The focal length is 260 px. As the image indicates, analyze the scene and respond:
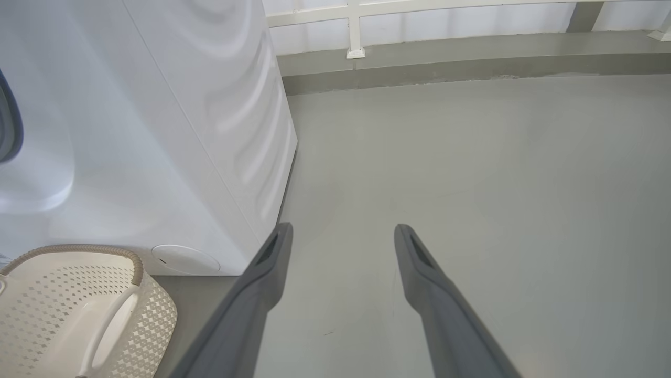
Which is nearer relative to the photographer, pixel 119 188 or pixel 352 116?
pixel 119 188

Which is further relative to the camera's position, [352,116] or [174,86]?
[352,116]

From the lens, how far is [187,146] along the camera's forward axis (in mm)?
271

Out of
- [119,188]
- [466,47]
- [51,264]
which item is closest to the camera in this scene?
[119,188]

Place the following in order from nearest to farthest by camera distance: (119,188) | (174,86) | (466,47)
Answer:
(174,86) < (119,188) < (466,47)

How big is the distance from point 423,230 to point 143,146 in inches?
16.63

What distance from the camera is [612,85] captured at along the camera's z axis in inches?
27.02

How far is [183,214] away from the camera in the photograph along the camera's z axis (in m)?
0.32

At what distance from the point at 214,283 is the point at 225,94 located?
1.072 feet

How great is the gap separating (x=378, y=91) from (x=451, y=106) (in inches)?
9.33

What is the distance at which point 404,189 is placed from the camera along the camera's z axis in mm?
534

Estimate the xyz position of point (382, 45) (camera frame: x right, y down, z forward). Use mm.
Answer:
(174, -527, 936)

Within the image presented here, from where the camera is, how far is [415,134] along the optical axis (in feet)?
2.15

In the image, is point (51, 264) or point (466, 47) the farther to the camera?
point (466, 47)

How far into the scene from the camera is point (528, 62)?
2.495 feet

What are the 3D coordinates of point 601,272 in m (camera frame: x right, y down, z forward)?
(0.396, 0.126, 0.361)

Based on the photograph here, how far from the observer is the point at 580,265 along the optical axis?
373 mm

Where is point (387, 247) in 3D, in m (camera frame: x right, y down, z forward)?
(0.091, 0.104, 0.448)

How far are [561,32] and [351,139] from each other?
0.90 metres

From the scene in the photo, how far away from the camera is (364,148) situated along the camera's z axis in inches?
25.44

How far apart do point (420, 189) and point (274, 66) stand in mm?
394

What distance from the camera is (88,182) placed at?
0.925ft

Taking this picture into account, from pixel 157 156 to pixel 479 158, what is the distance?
1.931ft
